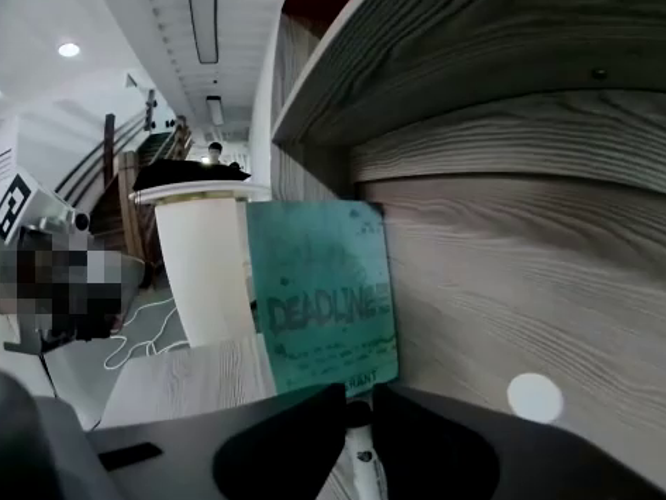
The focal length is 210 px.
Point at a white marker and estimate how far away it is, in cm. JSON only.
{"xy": [362, 466], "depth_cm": 9.5}
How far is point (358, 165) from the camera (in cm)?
28.4
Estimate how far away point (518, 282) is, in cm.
13.8
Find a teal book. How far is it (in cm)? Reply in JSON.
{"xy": [323, 296], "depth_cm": 24.1}
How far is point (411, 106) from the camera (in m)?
0.14
